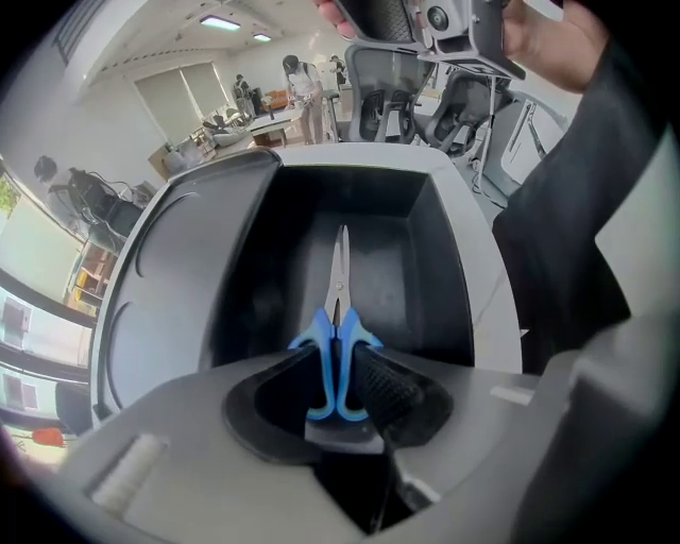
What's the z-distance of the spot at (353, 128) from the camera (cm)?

Around 77.8 centimetres

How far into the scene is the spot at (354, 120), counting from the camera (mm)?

Around 751 millimetres

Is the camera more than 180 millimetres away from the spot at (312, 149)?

Yes

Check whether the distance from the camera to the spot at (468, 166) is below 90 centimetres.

No

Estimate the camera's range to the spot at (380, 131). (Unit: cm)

Around 76.9 centimetres

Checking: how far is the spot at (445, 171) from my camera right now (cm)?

Around 19.4 centimetres

